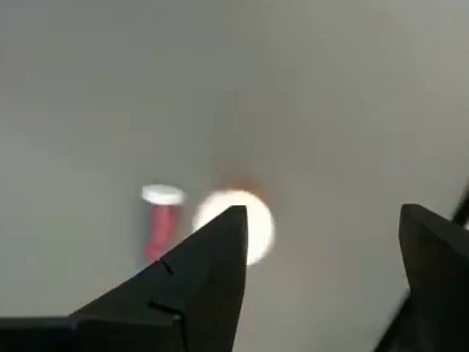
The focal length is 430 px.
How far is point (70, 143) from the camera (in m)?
0.292
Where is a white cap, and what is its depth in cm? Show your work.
Position in the image: (161, 195)
Opposite edges: (142, 194), (185, 194)
Apparent size = 185 − 142 = 43 px
True size ≈ 2.8 cm
Depth = focal length × true size / apparent size = 430 × 2.8 / 43 = 28.0 cm
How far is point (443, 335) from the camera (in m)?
0.085
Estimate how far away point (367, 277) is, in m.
0.316
